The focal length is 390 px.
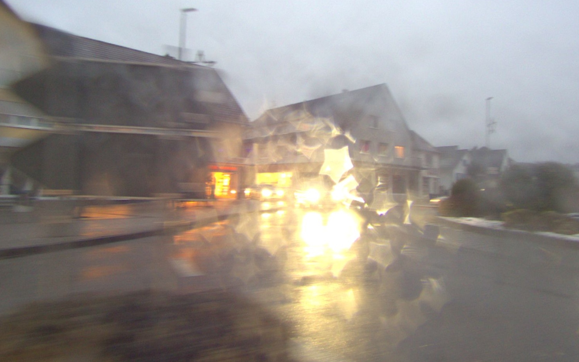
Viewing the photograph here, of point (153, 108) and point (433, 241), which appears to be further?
point (433, 241)

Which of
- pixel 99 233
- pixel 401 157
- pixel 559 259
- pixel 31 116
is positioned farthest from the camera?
pixel 401 157

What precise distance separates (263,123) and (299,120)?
6941 millimetres

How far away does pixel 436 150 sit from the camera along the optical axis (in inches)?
2070

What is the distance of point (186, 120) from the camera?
107 inches

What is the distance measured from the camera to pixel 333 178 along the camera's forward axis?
41.7m

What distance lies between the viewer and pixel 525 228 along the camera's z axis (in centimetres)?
992

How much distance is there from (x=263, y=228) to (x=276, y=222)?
1399 mm

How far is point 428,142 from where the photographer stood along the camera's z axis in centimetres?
5200

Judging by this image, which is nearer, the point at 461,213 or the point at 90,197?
the point at 90,197

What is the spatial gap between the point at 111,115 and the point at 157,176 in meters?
0.52

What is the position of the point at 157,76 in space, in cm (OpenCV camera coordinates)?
(-93, -71, 269)

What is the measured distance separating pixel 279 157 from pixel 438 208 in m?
34.8

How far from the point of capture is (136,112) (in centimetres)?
267

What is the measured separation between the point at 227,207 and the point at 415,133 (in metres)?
38.9

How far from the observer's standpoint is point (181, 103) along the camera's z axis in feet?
8.94

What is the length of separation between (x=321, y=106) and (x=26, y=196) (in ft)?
143

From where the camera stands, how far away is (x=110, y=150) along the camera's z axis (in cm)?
266

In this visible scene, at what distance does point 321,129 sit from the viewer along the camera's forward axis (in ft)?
142

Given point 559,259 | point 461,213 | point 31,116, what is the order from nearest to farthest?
point 31,116, point 559,259, point 461,213

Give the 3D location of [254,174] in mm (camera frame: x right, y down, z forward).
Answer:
(-4789, -860, 53031)

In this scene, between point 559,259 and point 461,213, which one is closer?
point 559,259

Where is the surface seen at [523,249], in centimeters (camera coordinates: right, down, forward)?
(478, 133, 801)
